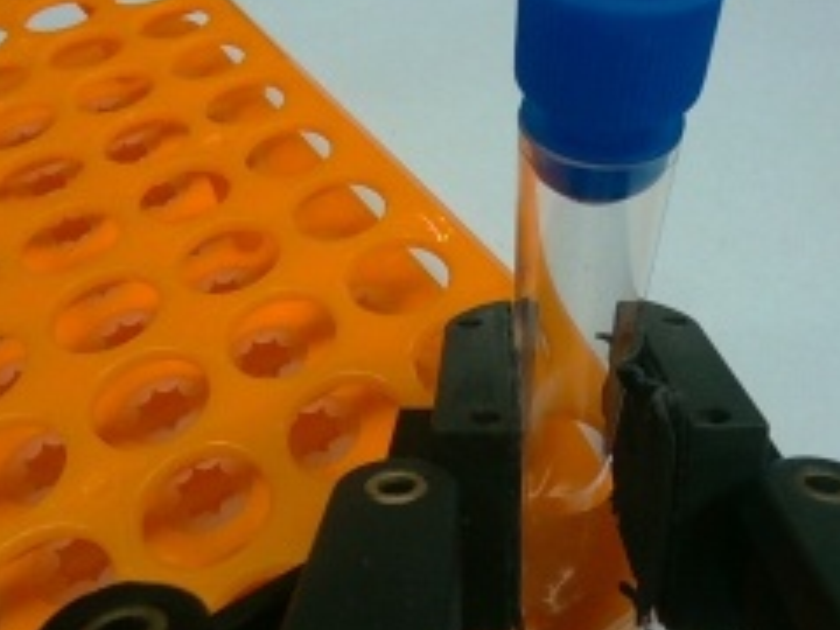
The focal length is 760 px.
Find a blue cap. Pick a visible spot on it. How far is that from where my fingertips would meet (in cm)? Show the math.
Where the fingertips would meet: pixel (558, 395), depth ≈ 11.4 cm
Blue cap: pixel (582, 64), depth ≈ 4.8 cm
Forward = object depth - fingertip depth = 4.8 - 11.4 = -6.6 cm
Right of the fingertips ≈ -0.4 cm
Down from the fingertips ≈ -2.5 cm
Straight-line distance = √(forward² + right² + down²) = √((-6.6)² + (-0.4)² + (-2.5)²) = 7.1 cm
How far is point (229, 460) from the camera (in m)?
0.113
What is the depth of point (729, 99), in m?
0.250
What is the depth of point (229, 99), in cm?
17.3
